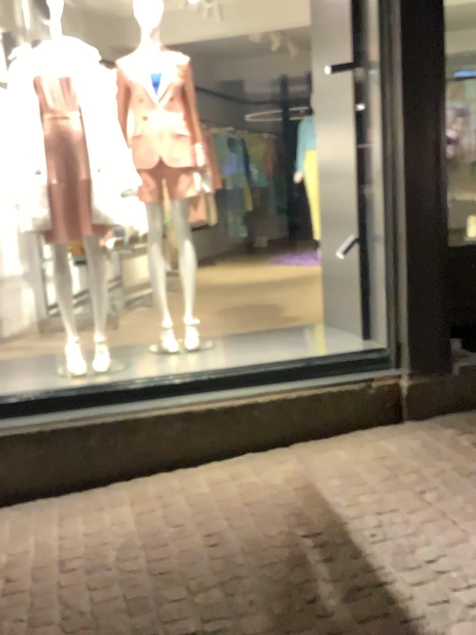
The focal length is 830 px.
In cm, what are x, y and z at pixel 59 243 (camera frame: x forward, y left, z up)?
(402, 87, 36)

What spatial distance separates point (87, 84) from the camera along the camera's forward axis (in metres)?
4.06

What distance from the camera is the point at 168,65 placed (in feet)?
14.7

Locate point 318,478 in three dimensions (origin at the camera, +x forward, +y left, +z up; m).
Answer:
(3.51, -0.34, -0.68)

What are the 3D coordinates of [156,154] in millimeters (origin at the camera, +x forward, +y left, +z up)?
(4419, 434, 868)

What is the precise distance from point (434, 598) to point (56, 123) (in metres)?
2.71

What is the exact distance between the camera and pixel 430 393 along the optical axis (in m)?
4.05

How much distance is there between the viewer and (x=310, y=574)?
8.95 ft

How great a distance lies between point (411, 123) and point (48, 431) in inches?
87.3

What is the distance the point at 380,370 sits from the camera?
13.5 ft

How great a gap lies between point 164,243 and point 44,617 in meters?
2.30

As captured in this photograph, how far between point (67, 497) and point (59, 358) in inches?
29.2

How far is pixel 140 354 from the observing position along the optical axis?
432 cm

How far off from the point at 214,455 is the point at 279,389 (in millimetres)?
442

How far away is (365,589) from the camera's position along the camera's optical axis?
8.49ft

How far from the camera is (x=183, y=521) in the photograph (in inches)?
129

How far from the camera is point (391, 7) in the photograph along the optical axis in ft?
13.0
